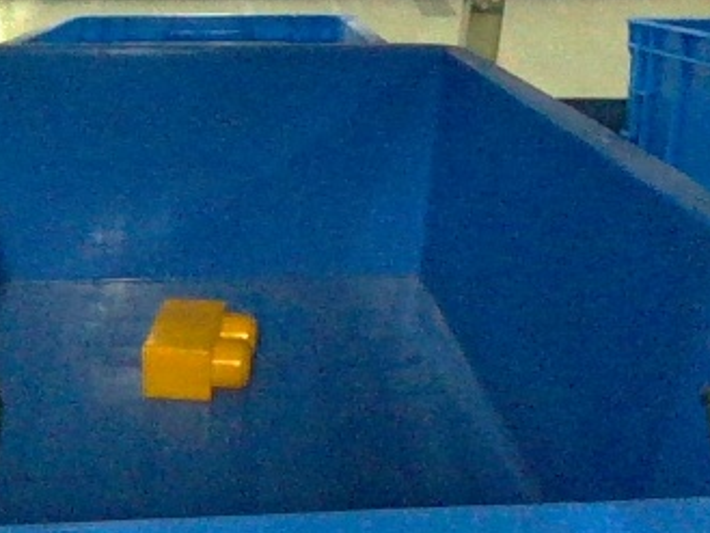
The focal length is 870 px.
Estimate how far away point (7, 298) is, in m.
0.60
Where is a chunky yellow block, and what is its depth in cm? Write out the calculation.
Location: (201, 346)
Edge pixels: (143, 350), (253, 350)
Size in the image = 253 − 143 = 110 px
Real size ≈ 6.2 cm
Distance = focal length × real size / size in the image = 870 × 6.2 / 110 = 49.0 cm
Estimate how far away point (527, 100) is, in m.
0.45
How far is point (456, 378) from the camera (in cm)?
50.8
